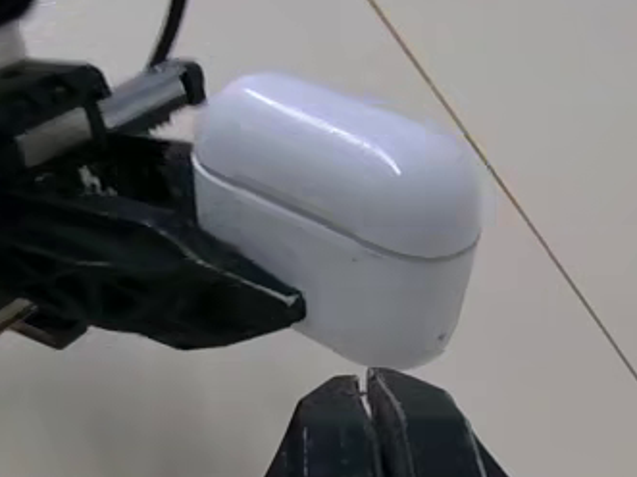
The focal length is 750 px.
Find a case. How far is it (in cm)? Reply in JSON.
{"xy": [331, 216], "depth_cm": 11.1}
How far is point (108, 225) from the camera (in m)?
0.142
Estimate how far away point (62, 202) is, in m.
0.149
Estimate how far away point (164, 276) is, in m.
0.131
